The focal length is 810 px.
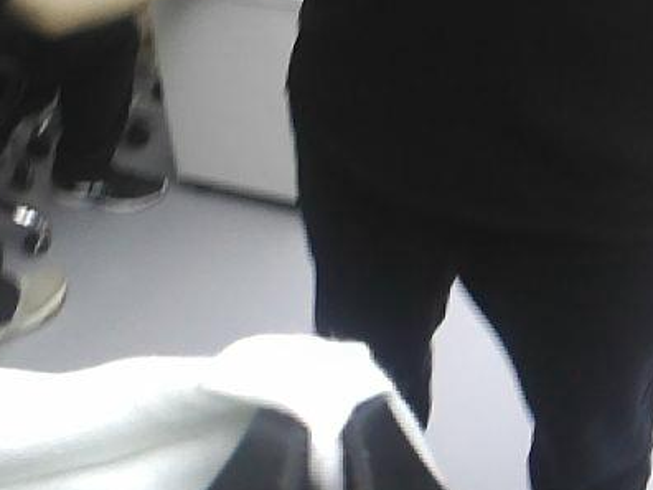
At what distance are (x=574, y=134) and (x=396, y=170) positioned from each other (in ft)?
0.49

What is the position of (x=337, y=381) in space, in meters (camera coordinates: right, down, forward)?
(0.001, 0.019, 0.115)

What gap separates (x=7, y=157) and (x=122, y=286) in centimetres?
54.6

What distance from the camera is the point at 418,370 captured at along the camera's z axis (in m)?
0.96

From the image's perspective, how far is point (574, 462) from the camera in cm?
90.1

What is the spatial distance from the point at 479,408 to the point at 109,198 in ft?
3.17

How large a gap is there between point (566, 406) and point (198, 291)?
952mm

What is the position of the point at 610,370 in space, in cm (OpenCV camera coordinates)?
(26.8, 11.8, 77.8)

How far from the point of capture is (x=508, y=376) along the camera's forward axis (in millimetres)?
1438

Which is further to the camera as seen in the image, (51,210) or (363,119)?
(51,210)

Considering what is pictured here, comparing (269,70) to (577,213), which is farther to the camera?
(269,70)

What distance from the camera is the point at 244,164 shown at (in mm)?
1798

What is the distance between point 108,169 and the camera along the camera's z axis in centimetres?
187.6

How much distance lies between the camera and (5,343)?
1537 mm

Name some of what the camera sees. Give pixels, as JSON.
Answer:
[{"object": "T-shirt", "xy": [5, 471]}]

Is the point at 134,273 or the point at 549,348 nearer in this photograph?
the point at 549,348

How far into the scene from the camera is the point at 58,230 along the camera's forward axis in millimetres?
1802

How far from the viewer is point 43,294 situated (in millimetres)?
1602
